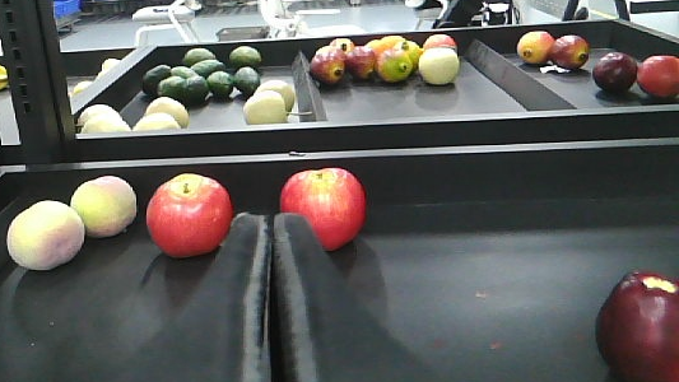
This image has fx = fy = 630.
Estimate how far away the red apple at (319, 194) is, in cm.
71.9
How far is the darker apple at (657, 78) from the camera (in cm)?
111.0
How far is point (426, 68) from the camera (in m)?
1.331
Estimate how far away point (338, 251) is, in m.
0.717
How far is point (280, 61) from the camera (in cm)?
161.6
